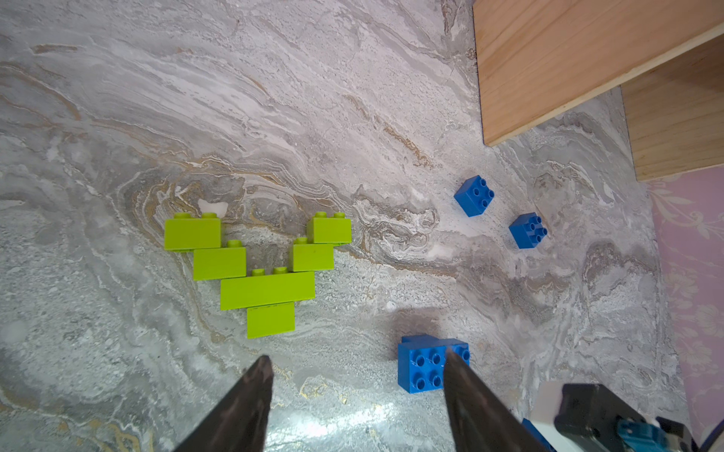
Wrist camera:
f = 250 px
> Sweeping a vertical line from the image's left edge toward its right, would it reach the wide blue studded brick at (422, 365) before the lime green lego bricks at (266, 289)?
No
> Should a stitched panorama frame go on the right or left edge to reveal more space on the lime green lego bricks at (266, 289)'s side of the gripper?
Left
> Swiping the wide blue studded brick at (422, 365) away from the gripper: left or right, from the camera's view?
Right
